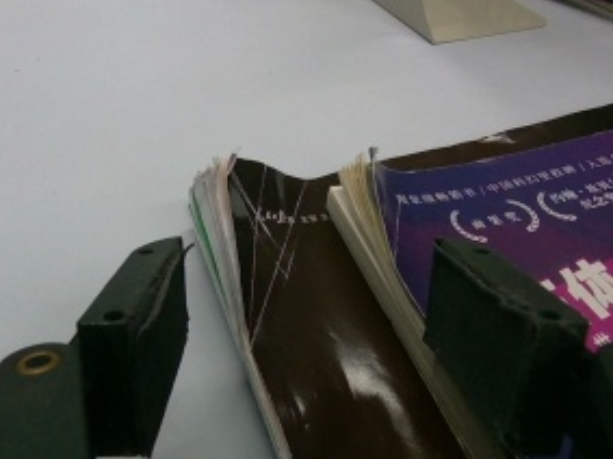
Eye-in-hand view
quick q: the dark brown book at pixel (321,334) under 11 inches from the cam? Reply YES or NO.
YES
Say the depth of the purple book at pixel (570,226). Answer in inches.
Approximately 5.8 inches.
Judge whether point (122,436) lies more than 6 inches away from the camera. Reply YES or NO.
NO
